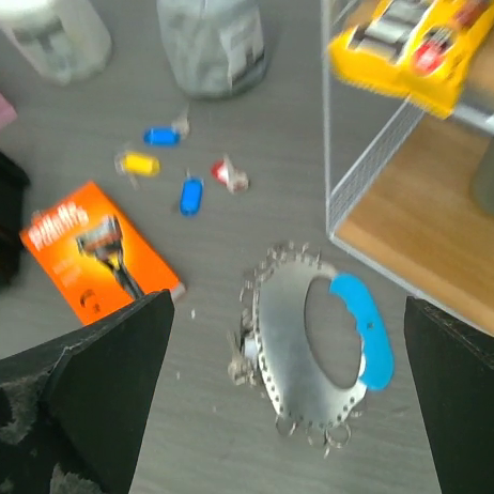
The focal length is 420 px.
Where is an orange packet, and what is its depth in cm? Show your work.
Pixel: (86, 245)
Edges: (60, 291), (138, 233)
Size in the image = sqrt((138 - 60)^2 + (291 - 233)^2) = 97 px
Actual size ≈ 9.8 cm
Depth = focal length * actual size / size in the image = 420 * 9.8 / 97 = 42.4 cm
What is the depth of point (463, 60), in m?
0.183
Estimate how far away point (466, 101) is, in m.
0.203
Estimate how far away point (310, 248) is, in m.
0.444
